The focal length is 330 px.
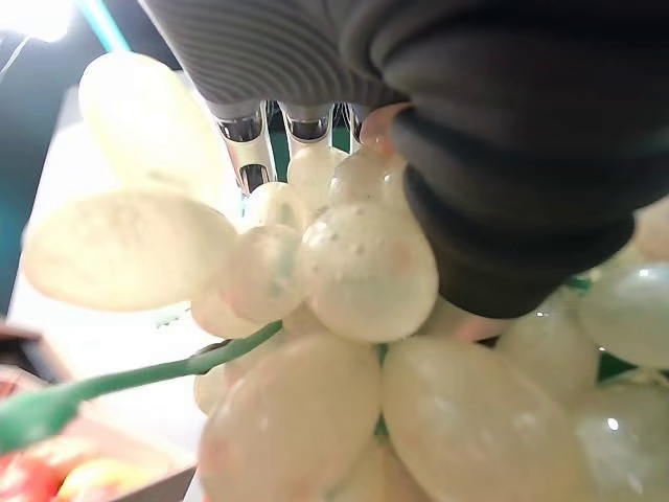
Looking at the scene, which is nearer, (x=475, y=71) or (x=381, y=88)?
(x=475, y=71)

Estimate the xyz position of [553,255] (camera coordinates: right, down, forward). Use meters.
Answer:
(0.040, -0.003, 0.062)

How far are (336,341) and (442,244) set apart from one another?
31 millimetres

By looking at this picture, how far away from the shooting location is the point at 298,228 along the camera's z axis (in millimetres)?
109

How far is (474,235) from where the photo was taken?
6.4cm

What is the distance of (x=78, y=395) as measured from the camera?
0.071 metres

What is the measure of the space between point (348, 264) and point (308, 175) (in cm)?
6.5

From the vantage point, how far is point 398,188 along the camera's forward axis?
0.075 metres

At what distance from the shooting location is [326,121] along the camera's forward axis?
0.386 ft

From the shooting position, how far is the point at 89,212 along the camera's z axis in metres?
0.066

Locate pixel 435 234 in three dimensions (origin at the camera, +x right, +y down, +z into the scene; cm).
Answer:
(1.9, -0.7, 6.6)

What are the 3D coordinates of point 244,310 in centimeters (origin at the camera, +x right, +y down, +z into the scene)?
(-2.2, 0.9, 7.4)

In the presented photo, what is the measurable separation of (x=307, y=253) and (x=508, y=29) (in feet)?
0.165

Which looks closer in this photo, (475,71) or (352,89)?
(475,71)

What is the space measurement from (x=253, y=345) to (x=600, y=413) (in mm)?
79

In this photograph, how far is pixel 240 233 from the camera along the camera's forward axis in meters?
0.079

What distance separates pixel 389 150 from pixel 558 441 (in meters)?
0.074

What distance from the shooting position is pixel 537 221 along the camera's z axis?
57 mm

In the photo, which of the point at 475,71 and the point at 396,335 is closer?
the point at 475,71

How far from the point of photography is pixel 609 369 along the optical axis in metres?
0.076

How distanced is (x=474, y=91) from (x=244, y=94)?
0.059m
